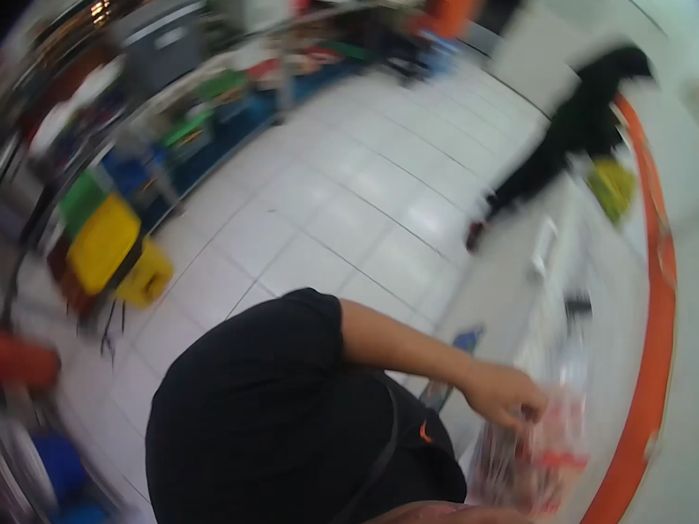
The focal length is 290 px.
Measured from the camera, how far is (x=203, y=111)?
4.336ft

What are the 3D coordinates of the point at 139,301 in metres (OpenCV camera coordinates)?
(-1.139, 0.183, 1.237)

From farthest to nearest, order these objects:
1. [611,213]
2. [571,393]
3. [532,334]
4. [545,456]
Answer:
[611,213]
[532,334]
[571,393]
[545,456]

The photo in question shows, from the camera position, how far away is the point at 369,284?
145.8cm

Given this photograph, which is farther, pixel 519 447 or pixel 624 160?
pixel 624 160

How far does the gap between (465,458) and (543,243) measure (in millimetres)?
713

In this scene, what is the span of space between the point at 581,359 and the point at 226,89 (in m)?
2.168

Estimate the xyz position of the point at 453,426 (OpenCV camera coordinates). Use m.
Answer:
(0.286, 0.455, 0.665)

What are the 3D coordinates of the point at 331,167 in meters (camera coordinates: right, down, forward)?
(-0.121, -0.605, 1.760)

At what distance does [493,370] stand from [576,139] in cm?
143.6

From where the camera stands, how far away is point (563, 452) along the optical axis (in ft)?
1.075

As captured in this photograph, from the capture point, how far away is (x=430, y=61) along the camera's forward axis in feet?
7.147

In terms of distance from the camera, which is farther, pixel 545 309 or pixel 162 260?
pixel 162 260

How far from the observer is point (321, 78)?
2.031m

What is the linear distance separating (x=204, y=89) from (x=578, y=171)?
6.413 feet

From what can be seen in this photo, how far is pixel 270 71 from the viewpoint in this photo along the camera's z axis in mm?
1749

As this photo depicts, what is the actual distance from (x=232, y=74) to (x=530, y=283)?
6.348 feet

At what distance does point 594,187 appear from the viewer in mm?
885

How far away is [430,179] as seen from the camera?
1.825 metres

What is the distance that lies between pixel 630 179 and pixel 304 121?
198.4 centimetres

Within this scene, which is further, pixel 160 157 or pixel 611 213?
pixel 160 157

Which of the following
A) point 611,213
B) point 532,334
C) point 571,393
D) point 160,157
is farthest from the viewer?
point 160,157

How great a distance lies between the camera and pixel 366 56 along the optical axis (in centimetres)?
210.9
